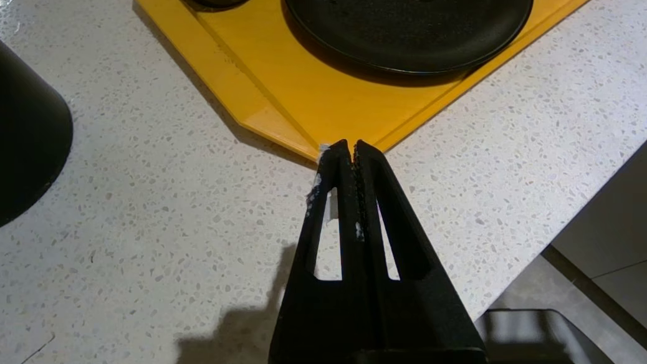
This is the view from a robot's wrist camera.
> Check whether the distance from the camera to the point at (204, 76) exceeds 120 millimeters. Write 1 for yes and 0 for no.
1
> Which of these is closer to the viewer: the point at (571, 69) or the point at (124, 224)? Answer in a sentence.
The nearer one is the point at (124, 224).
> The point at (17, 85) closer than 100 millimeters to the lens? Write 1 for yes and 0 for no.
0
